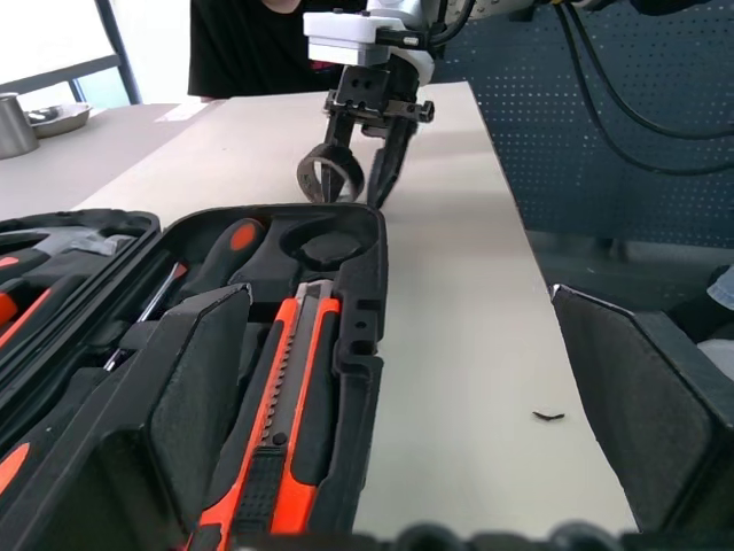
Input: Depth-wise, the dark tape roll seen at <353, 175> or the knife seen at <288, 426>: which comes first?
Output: knife
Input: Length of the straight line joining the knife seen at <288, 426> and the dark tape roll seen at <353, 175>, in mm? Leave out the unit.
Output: 185
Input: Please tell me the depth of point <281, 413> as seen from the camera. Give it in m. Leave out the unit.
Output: 0.167
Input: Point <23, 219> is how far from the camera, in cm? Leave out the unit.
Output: 30.8
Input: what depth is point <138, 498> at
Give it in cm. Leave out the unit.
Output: 6.0
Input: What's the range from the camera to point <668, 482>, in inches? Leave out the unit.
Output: 2.5
